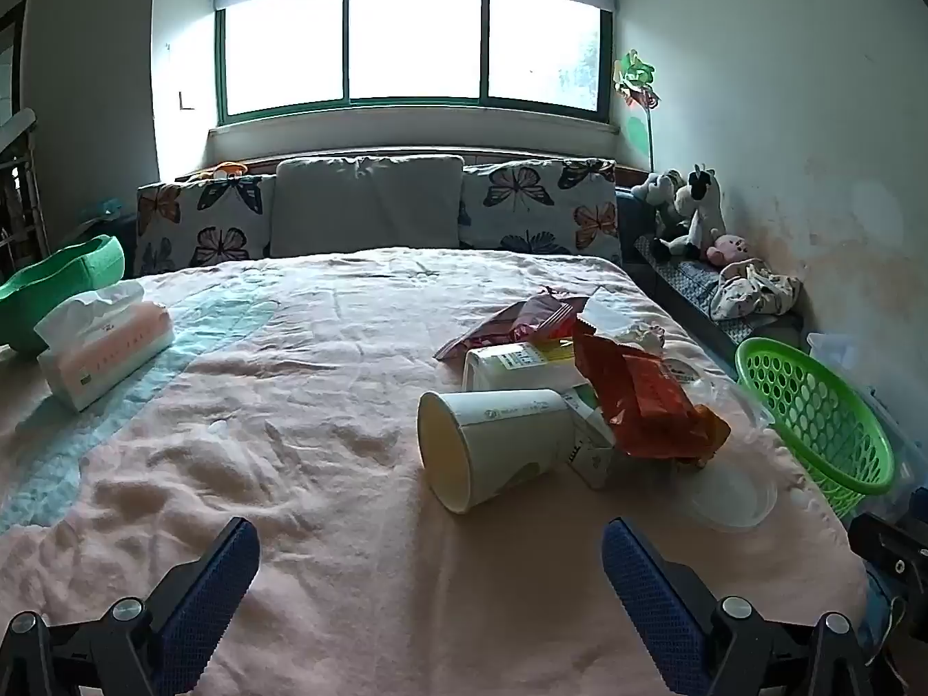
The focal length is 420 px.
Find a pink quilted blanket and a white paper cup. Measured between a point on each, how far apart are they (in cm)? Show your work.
Pink quilted blanket: at (452, 665), depth ≈ 17.4 cm
White paper cup: at (490, 441), depth ≈ 22.7 cm
Gap across the image ≈ 10.7 cm
Depth gap = 22.7 − 17.4 = 5.3 cm
Distance = √(gap across the image² + depth gap²) = √(10.7² + 5.3²) = 11.9 cm
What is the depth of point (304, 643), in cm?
17.9
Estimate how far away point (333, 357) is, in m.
0.397
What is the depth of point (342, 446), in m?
0.299
